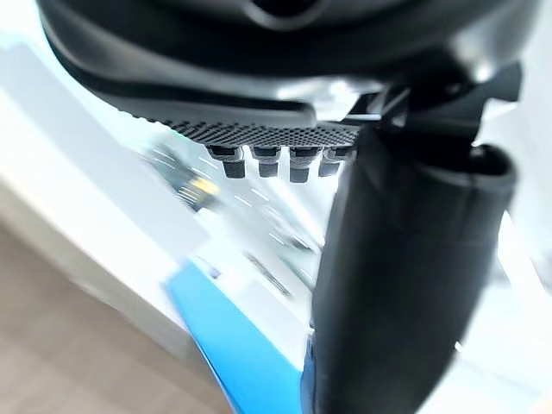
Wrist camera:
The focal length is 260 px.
Tell me the distance from the camera to pixel (470,136).
Answer: 4.6 cm.
Who is nearer to the camera, pixel (128,78) or pixel (61,399)?
Answer: Pixel (128,78).
Relative to the camera, is pixel (409,279) nearer than pixel (352,132)? Reply YES or NO.
Answer: YES.
What's the distance to pixel (56,337) from the camera position?
Answer: 47.2 cm.
